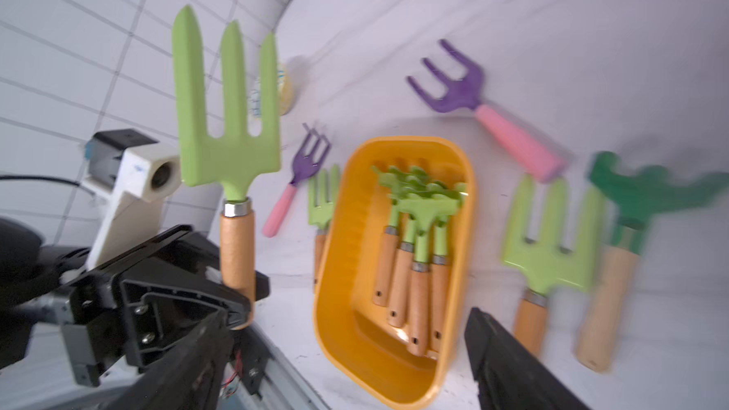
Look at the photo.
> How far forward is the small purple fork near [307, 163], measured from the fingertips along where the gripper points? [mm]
about 405 millimetres
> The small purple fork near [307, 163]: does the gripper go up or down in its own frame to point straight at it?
down
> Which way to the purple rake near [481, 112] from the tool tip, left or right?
right
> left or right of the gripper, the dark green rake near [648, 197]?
right
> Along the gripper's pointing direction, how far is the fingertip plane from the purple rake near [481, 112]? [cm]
about 24.9 centimetres
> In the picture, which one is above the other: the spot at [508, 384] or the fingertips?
the fingertips
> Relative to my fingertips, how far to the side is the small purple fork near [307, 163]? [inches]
left: 3.3 inches
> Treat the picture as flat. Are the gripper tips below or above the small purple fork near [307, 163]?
below
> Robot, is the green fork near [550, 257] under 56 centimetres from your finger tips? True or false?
true
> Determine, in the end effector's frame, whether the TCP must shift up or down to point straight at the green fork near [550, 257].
down
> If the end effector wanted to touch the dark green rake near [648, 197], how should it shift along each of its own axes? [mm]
right: 237 millimetres / down: 28 millimetres / forward: 127 millimetres
